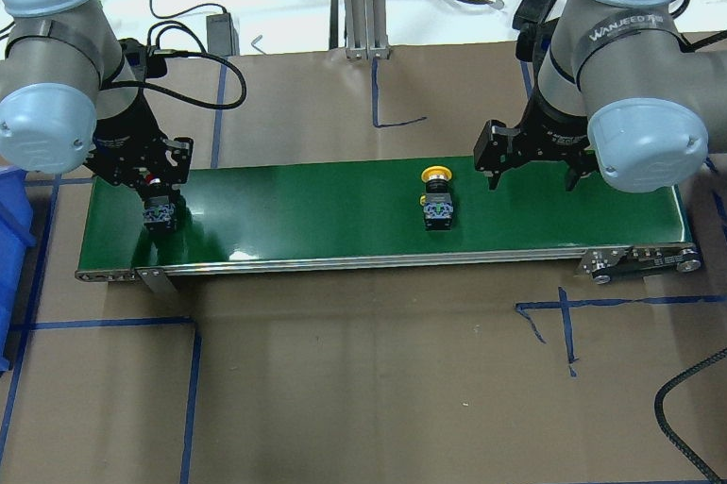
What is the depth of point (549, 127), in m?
0.640
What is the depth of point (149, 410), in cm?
84.7
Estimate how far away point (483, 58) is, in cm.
105.4
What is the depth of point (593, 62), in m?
0.503
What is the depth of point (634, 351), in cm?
84.0
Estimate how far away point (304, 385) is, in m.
0.848
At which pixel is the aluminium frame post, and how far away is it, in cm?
(365, 11), 98.6 cm
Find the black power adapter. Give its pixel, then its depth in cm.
(223, 39), 120.8 cm
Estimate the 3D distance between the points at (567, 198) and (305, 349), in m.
0.396
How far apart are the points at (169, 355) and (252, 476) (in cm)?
20.3
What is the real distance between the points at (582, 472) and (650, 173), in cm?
41.7
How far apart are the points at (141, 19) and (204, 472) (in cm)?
90.5
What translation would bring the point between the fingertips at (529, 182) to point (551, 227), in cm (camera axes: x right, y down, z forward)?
4.2, 4.7, 5.4
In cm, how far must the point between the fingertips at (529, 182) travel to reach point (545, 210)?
8.4
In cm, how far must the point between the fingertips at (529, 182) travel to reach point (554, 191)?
9.3
